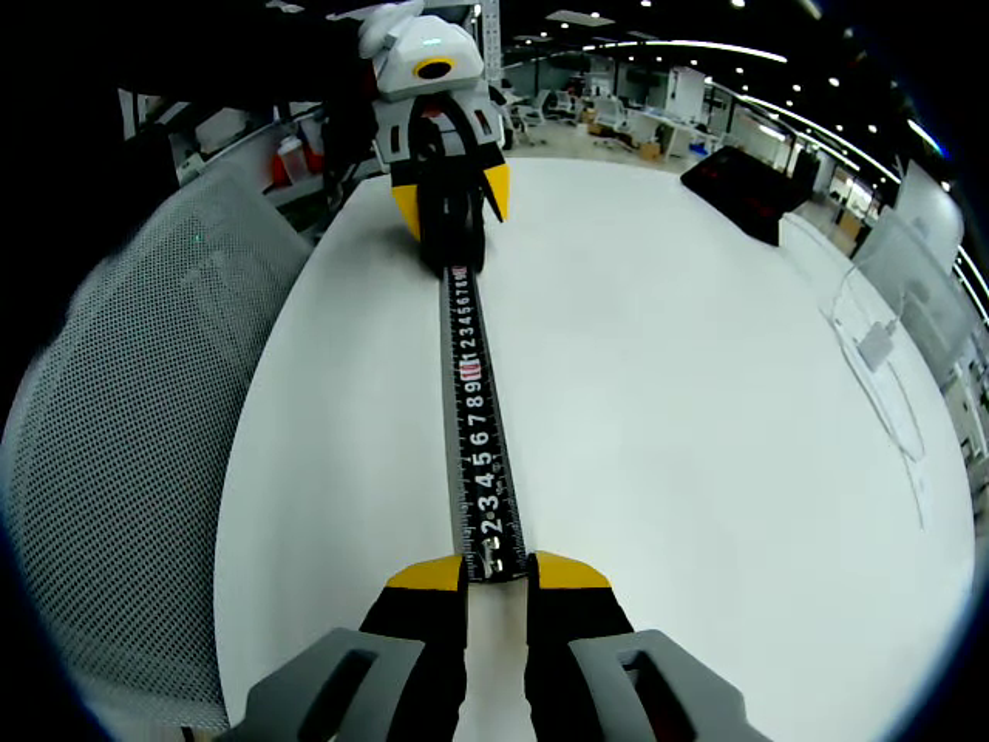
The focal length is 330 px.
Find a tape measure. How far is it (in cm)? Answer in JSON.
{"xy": [492, 547], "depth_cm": 11.6}
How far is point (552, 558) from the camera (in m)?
0.099
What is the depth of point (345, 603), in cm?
10.8
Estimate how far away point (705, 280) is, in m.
0.230
